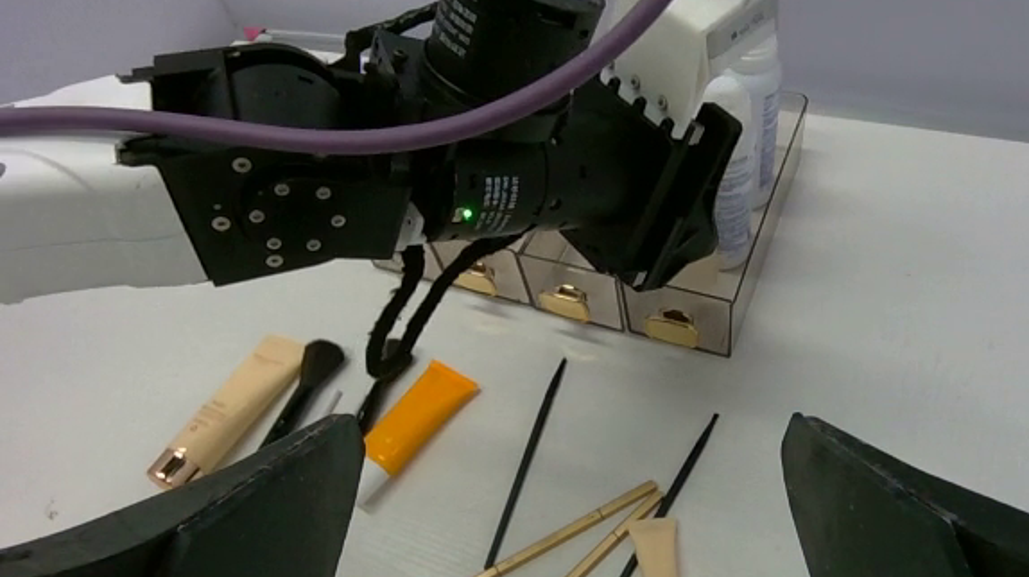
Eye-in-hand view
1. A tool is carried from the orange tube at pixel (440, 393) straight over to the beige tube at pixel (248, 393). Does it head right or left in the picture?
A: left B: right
A
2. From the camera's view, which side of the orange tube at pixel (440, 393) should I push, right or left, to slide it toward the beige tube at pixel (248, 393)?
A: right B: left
A
